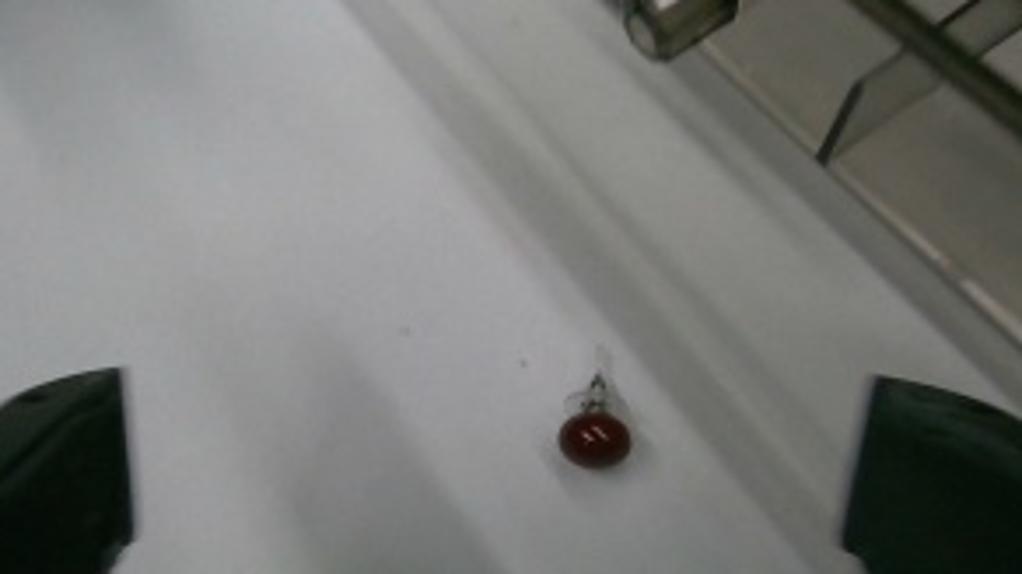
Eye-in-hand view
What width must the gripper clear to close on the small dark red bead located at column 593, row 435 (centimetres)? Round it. 1 cm.
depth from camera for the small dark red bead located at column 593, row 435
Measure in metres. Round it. 0.12 m.
